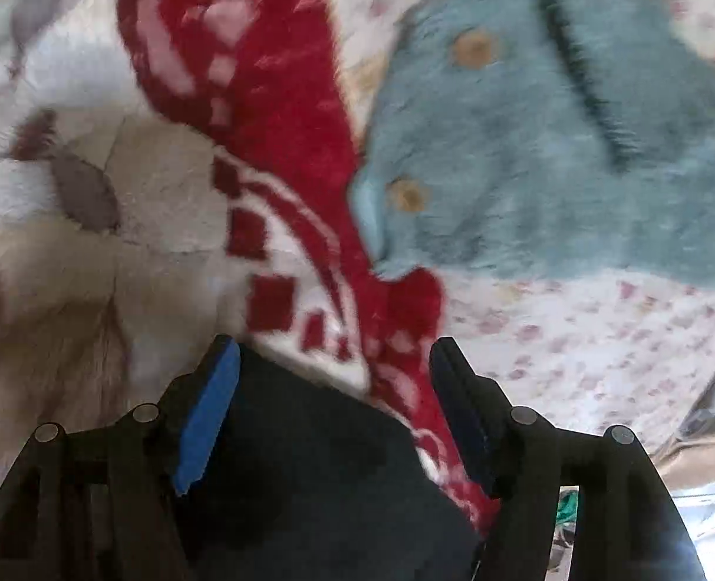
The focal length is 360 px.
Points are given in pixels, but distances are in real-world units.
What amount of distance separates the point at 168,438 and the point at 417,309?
8.51 inches

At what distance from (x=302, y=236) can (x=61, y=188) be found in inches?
4.44

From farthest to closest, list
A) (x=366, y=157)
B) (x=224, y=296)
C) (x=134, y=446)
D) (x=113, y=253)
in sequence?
(x=366, y=157) → (x=224, y=296) → (x=113, y=253) → (x=134, y=446)

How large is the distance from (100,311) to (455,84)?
226mm

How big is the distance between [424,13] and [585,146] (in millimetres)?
151

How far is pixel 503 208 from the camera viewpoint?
9.46 inches

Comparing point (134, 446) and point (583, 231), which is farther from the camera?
point (583, 231)

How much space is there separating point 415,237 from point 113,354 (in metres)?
0.21

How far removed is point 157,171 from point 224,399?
0.09 m

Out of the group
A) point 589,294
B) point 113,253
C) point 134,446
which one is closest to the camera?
point 134,446

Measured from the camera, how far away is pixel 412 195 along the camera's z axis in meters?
0.25

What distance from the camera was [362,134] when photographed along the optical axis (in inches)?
9.13

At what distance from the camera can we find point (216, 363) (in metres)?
0.10

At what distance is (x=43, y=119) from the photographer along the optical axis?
0.07 metres

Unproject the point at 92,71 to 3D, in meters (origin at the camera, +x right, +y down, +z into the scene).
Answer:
(-0.094, -0.077, 0.086)

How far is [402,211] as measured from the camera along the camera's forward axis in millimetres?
251

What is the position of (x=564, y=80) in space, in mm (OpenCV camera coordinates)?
(147, -140, 190)

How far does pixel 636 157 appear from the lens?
21.1 cm

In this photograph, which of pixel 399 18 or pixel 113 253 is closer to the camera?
pixel 113 253

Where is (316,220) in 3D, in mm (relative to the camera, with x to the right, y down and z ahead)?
(-21, -37, 188)

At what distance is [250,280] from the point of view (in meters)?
0.15

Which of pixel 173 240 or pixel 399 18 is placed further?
pixel 399 18

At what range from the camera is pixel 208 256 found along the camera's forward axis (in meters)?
0.13
